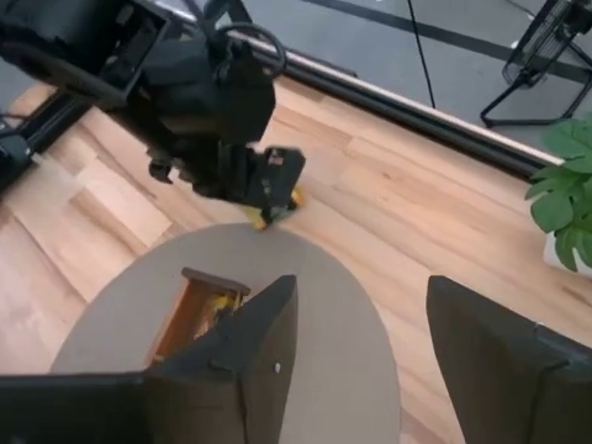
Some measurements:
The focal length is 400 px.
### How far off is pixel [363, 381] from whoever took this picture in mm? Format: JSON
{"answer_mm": 347}

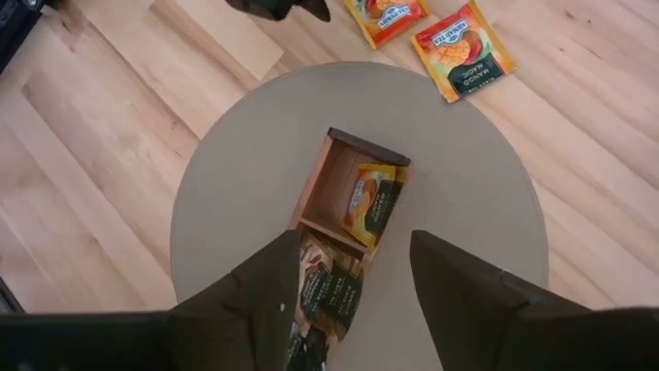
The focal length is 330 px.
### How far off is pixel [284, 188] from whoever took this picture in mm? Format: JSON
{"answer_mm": 347}

